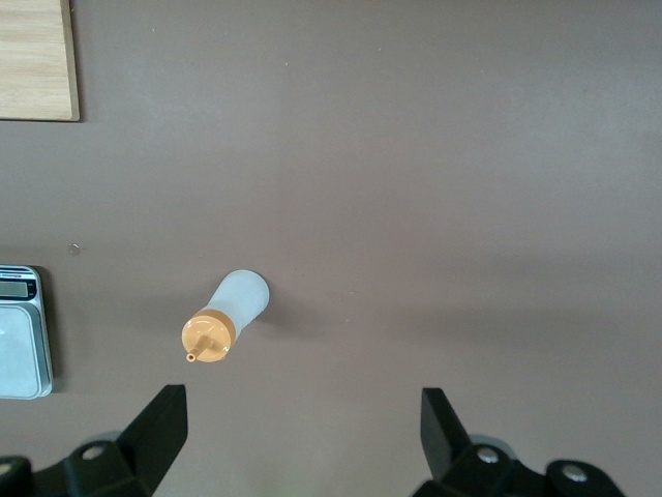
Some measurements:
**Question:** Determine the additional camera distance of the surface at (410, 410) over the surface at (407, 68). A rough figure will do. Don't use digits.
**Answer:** Ten centimetres

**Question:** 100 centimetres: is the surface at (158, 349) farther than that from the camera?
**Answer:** Nope

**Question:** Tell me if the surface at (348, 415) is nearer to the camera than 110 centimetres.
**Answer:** Yep

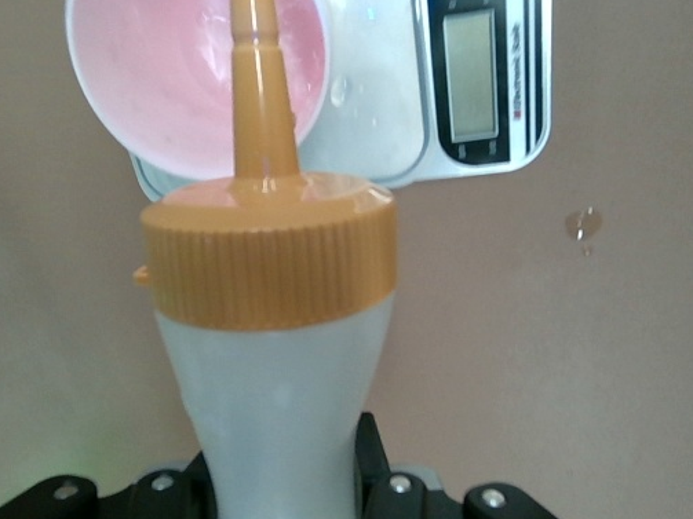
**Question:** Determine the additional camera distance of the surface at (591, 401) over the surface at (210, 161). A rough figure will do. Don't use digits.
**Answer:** Seventeen centimetres

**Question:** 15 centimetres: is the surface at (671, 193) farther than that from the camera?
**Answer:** Yep

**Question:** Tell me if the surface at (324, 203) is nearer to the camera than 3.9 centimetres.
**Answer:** Nope

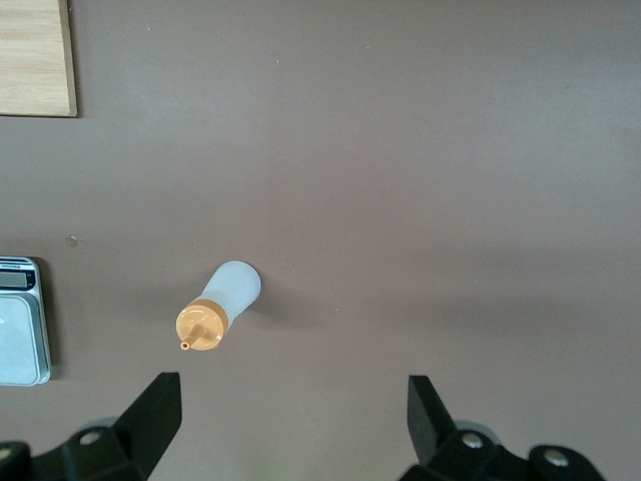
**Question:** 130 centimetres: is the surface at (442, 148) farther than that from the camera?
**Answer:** Nope

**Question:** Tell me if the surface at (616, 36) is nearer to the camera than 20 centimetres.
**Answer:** Nope

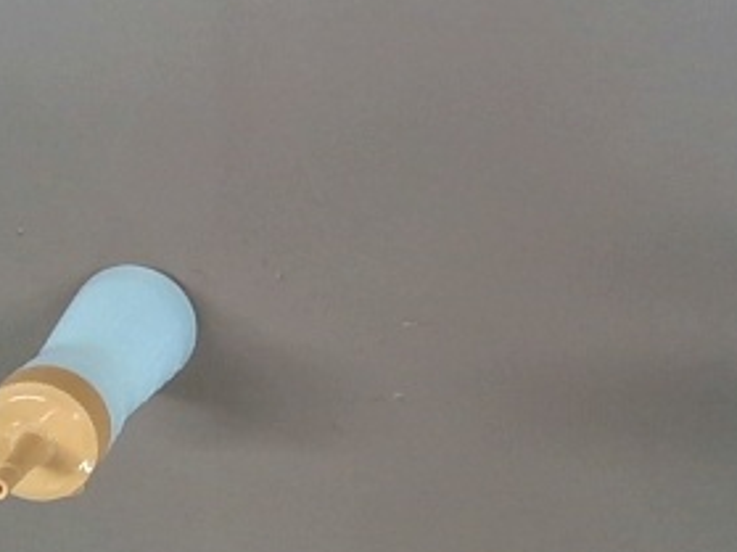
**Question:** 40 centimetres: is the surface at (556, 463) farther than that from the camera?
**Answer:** Yep

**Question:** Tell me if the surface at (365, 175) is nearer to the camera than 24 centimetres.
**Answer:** Nope

